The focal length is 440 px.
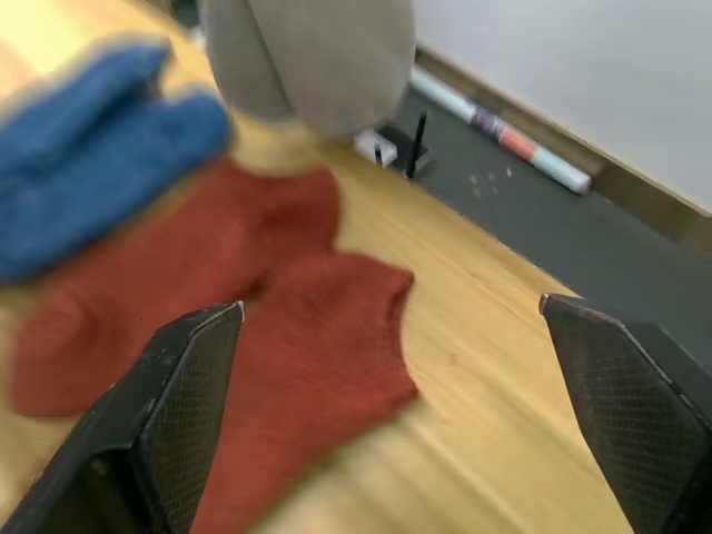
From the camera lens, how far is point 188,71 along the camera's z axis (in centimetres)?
34.5

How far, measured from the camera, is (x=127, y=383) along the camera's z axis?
66 mm

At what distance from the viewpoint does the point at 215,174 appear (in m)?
0.29

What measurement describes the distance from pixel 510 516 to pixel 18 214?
32.2cm

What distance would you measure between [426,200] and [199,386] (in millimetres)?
230

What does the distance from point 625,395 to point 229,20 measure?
23.3 cm

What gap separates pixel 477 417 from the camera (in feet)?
0.70

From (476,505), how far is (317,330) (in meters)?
0.11

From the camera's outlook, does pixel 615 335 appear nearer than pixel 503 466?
Yes

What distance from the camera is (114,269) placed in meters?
0.25

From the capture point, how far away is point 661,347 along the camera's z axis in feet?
0.23

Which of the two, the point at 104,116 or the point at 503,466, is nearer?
the point at 503,466

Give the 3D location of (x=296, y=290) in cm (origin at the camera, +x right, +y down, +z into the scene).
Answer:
(-3.5, 1.6, 25.1)

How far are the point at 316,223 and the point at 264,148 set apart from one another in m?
0.08

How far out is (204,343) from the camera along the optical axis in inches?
3.06

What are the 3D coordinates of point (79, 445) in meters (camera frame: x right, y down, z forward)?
(-0.037, 0.024, 0.057)

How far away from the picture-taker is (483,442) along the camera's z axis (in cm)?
20.7

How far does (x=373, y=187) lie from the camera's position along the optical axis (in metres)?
0.29

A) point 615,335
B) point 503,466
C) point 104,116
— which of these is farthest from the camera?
point 104,116

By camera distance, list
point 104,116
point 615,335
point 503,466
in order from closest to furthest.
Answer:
1. point 615,335
2. point 503,466
3. point 104,116

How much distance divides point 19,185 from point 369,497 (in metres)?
0.29

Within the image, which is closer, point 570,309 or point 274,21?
point 570,309

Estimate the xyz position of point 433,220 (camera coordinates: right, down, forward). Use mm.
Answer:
(49, -27, 276)
